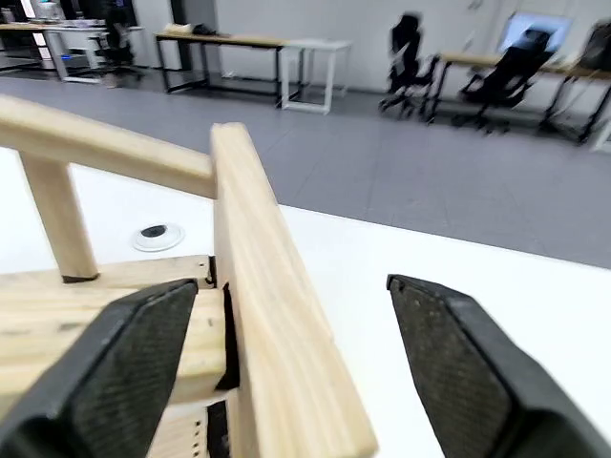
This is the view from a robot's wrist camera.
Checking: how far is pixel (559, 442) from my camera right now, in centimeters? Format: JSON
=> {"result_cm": 4.7}
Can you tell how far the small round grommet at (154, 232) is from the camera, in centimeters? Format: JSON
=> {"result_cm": 34.7}
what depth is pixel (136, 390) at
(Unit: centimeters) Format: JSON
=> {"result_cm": 6.5}
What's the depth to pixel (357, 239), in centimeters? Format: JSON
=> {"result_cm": 34.7}
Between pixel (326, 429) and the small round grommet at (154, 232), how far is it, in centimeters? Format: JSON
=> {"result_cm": 33.7}
